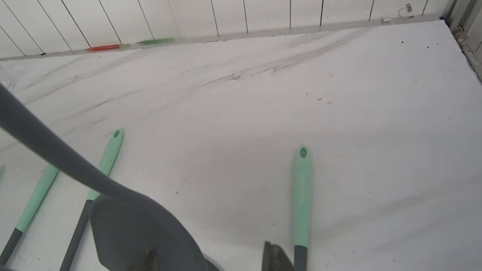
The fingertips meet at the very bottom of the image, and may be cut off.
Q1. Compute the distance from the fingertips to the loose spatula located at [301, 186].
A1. 24 centimeters

